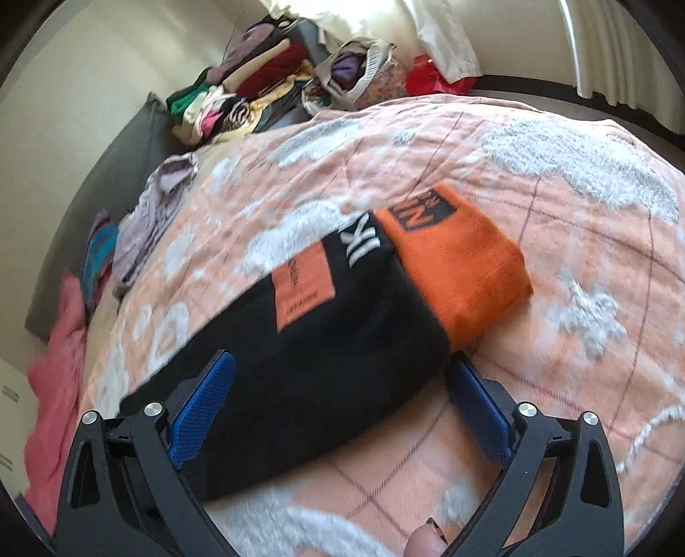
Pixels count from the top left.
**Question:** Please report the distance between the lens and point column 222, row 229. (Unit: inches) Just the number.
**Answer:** 10.8

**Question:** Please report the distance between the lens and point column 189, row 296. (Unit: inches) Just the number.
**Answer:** 9.4

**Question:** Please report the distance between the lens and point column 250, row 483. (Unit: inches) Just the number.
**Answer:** 3.8

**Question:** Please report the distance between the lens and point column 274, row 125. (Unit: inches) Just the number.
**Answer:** 48.5

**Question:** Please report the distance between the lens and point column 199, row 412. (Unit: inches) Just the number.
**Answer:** 2.9

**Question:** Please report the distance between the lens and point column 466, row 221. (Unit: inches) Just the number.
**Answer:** 4.2

